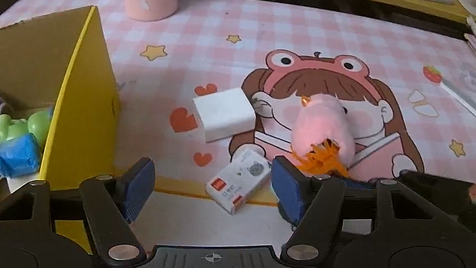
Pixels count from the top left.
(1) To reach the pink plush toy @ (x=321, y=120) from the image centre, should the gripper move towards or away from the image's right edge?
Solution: towards
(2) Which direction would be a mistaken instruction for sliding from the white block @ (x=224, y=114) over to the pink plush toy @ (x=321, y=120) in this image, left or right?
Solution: left
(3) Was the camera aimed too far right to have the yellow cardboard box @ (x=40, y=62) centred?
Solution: yes
